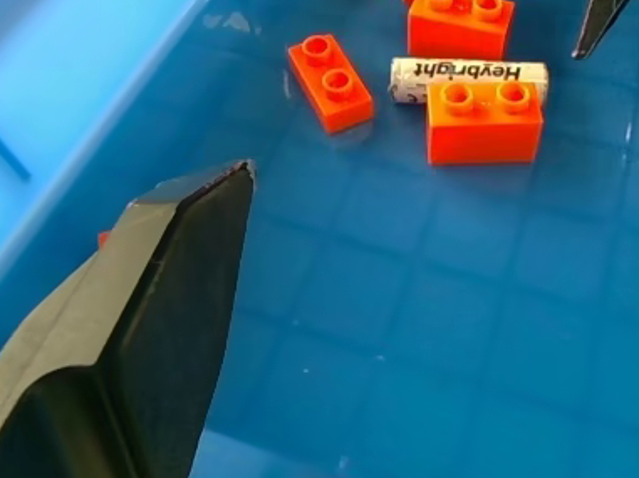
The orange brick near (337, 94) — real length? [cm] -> In real life, the orange brick near (337, 94) is about 3.1 centimeters long.
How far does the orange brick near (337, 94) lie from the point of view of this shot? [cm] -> The image puts the orange brick near (337, 94) at a depth of 19.0 centimeters.
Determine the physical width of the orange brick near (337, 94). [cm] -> Width-wise, the orange brick near (337, 94) comes in at 1.5 centimeters.
